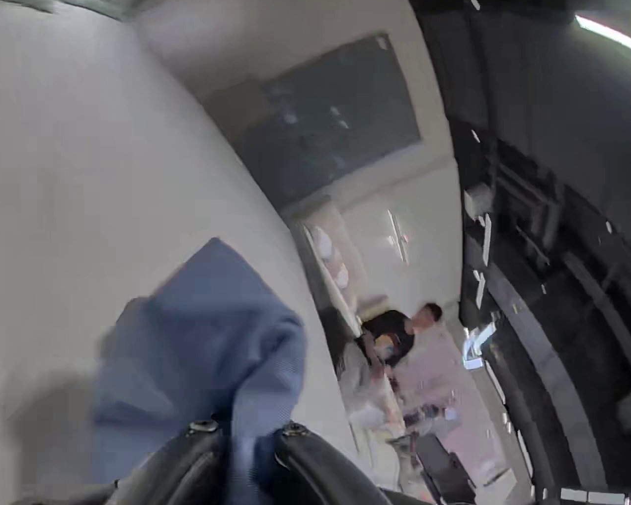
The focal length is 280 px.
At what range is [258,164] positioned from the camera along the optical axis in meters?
2.996

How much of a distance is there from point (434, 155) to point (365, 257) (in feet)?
5.935

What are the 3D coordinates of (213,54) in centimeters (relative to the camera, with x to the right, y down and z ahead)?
(-82.5, -189.4, 210.5)

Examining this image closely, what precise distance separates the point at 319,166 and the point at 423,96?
61.40 inches

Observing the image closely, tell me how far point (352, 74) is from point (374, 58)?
327 millimetres

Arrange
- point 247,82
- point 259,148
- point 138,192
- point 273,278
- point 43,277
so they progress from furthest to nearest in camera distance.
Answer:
point 259,148, point 247,82, point 273,278, point 138,192, point 43,277

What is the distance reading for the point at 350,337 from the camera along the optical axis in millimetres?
2153

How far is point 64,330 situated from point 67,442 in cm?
9.4

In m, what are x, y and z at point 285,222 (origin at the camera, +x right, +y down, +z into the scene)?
(-0.359, -0.368, 3.443)

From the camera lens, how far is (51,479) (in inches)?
3.11

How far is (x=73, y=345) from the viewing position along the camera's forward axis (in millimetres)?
160

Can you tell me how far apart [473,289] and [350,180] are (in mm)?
3646

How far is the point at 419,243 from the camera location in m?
4.425

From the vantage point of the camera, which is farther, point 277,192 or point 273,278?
point 277,192

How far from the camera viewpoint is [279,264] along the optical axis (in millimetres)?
1044

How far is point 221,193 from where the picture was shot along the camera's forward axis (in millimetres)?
791

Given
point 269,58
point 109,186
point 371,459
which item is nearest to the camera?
point 109,186

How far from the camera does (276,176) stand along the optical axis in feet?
10.334

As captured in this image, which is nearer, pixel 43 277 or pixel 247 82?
pixel 43 277

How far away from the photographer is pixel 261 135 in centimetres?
280.2

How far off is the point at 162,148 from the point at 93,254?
1.313 feet

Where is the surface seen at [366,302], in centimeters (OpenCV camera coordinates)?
(93.1, 88.6, 501.1)

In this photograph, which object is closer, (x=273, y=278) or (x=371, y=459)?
(x=273, y=278)
